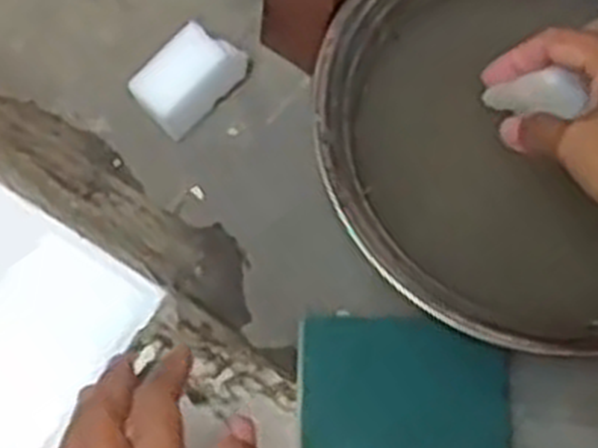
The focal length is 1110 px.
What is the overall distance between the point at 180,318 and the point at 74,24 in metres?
0.177

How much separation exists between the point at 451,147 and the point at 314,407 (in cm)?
16.7

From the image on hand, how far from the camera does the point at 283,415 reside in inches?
21.94

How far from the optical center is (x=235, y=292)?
0.578m

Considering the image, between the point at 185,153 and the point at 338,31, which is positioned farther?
the point at 185,153

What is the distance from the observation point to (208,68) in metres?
0.580

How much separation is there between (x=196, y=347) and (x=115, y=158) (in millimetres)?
113

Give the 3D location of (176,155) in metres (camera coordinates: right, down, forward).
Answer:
(-0.066, -0.037, 0.597)

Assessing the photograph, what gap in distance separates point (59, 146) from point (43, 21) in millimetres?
73

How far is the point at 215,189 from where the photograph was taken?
1.942 feet

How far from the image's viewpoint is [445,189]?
0.607 m

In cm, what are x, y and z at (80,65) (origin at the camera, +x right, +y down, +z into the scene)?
(-12.0, -8.7, 60.5)

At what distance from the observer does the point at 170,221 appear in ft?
1.925

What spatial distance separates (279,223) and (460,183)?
0.338ft

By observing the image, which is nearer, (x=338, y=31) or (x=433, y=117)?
(x=338, y=31)

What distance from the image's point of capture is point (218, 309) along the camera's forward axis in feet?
1.887

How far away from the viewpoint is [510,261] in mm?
611

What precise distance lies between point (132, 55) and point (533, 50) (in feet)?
0.738

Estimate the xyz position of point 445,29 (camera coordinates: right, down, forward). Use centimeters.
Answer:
(7.9, -10.5, 59.8)

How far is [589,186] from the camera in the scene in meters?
0.474
